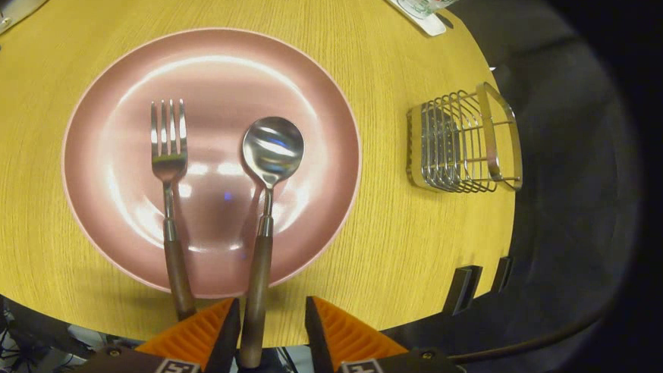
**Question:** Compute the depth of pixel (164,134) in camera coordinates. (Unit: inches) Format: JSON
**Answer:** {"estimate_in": 5.3}

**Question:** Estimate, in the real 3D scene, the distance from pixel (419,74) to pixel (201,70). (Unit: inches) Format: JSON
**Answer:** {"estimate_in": 10.7}

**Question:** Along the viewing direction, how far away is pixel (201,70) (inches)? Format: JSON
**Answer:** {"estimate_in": 5.8}

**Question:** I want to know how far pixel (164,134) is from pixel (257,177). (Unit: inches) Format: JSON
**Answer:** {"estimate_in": 2.9}

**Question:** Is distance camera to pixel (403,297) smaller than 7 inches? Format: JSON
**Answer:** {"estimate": false}

